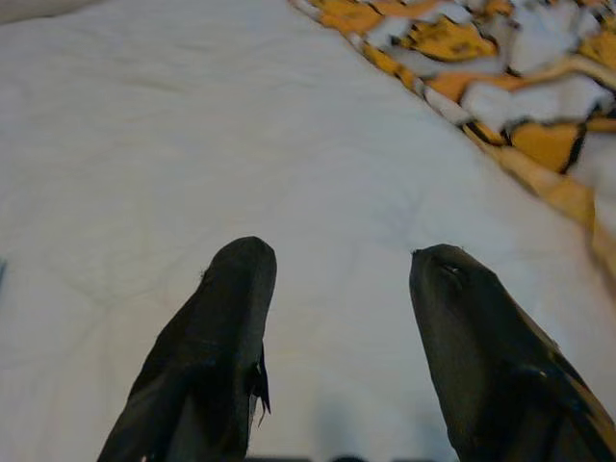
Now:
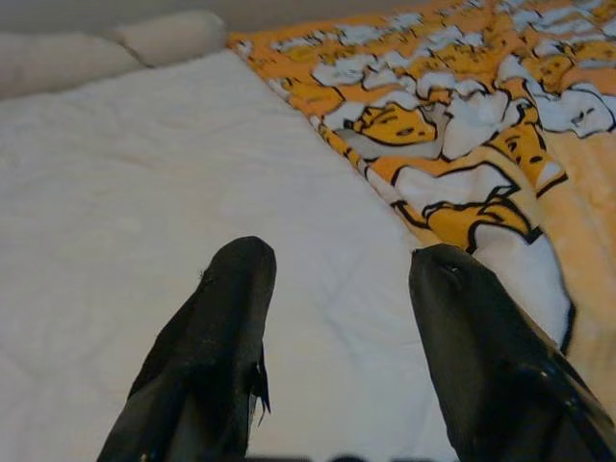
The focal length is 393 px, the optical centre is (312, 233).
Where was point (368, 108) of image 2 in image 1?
[414, 23]
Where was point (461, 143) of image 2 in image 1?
[534, 54]
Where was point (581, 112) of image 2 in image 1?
out of view
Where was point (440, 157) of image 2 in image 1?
[506, 72]
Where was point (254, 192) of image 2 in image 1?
[302, 117]
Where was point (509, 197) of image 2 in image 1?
[614, 108]
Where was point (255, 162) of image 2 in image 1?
[296, 84]
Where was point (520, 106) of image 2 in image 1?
[595, 11]
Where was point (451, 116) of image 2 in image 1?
[516, 26]
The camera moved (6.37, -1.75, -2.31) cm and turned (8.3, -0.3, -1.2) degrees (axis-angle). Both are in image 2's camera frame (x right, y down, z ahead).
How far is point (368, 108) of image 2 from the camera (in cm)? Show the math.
Match in image 1: (414, 23)
Lens distortion: small
With the camera's turn undone = (414, 23) rotated by (-8.3, 0.3, 1.2) degrees = (413, 93)
Parallax in x = 413 − 368 = 45 px
Pixels from centre = 413 − 312 = 101 px
Depth = (focal length × move right − pixels from centre × move ahead) ÷ parallax = (393 × 6.37 − 101 × (-2.31)) ÷ 45 = (2503.41 − (-233.31)) ÷ 45 = 2736.72 ÷ 45 = 60.8 cm
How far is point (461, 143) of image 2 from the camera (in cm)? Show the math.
Match in image 1: (534, 54)
Lens distortion: small
With the camera's turn undone = (534, 54) rotated by (-8.3, 0.3, 1.2) degrees = (528, 123)
Parallax in x = 528 − 461 = 67 px
Pixels from centre = 528 − 312 = 216 px
Depth = (focal length × move right − pixels from centre × move ahead) ÷ parallax = (393 × 6.37 − 216 × (-2.31)) ÷ 67 = (2503.41 − (-498.96)) ÷ 67 = 3002.37 ÷ 67 = 44.8 cm
